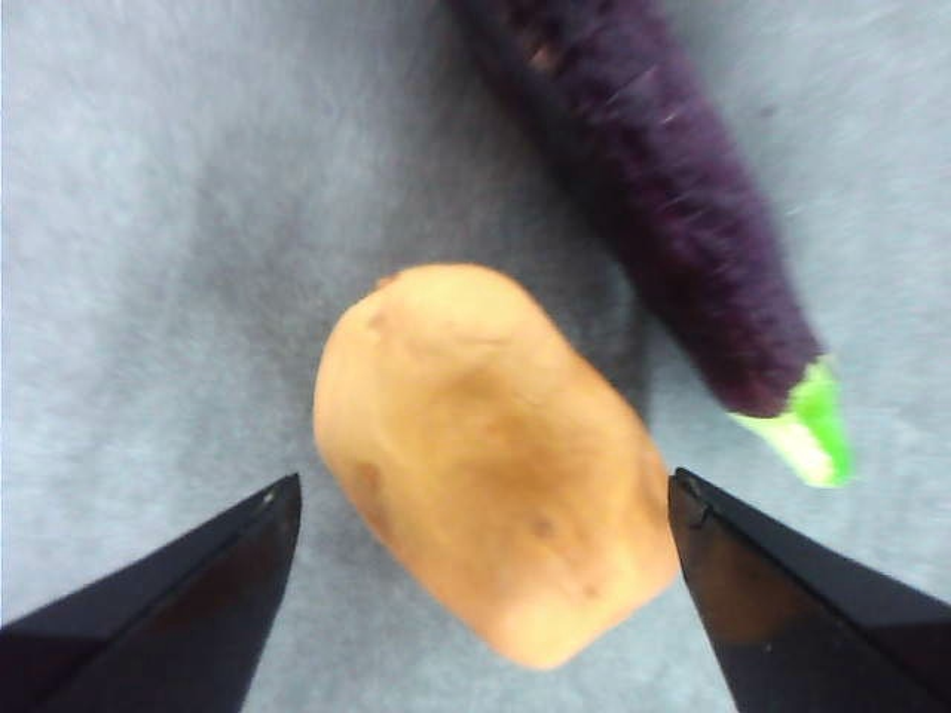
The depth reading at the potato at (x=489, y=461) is one hundred thirty millimetres.
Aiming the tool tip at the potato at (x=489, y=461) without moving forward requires one millimetre to the right and seven millimetres up.
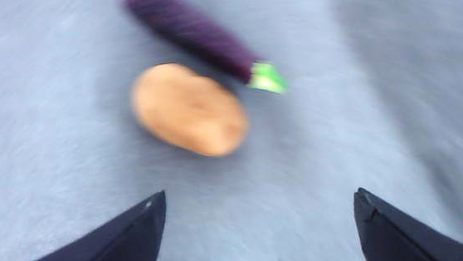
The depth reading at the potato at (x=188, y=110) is two hundred ninety-eight millimetres.
